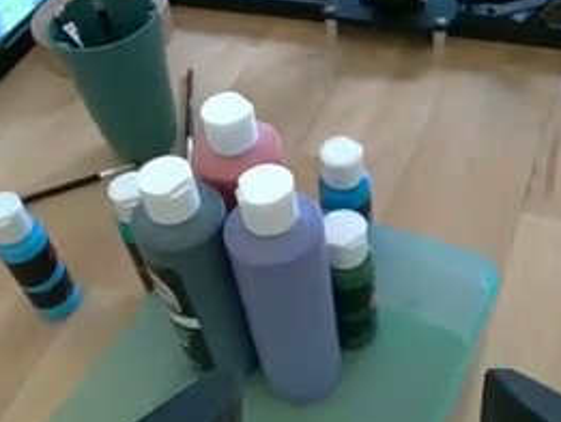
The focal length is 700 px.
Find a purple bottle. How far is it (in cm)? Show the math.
Pixel: (284, 285)
Edges: (239, 290), (329, 278)
Apparent size = √((329 - 239)² + (290 - 278)²) = 91 px
Physical size ≈ 4.6 cm
Distance from the camera = focal length × physical size / apparent size = 700 × 4.6 / 91 = 35.4 cm
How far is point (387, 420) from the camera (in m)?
0.419
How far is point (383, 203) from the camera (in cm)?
53.3
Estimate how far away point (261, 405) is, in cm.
43.6
